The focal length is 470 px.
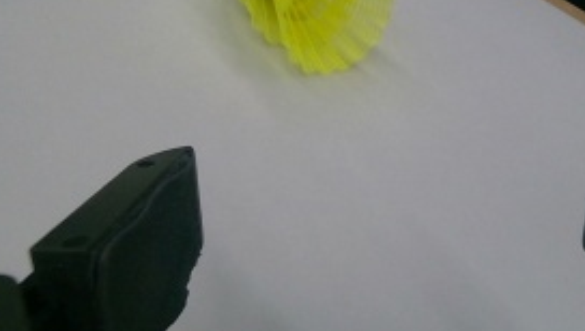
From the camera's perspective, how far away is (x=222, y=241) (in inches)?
6.42

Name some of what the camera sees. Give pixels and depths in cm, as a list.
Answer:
- flared skirt [332,1]: 24.1 cm

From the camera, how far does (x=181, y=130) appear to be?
0.196m

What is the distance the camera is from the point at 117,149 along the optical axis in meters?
0.184

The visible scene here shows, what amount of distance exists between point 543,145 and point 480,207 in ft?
0.232

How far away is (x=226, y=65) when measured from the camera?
23.3cm

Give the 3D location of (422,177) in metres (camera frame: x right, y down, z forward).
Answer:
(0.058, 0.005, 0.201)

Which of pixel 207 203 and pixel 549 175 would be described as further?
pixel 549 175

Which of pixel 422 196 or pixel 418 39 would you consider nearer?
pixel 422 196

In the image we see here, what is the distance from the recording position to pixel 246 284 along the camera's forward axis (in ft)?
0.504

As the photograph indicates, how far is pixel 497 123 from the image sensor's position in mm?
239

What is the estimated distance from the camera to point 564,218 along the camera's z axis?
19.7cm

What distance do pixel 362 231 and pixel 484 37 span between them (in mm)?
207

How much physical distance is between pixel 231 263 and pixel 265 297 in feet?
0.054

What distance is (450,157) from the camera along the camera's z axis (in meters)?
0.213

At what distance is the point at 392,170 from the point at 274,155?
0.051 metres

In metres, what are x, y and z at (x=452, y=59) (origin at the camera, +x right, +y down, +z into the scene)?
(0.101, -0.067, 0.280)

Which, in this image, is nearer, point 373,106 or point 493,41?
point 373,106
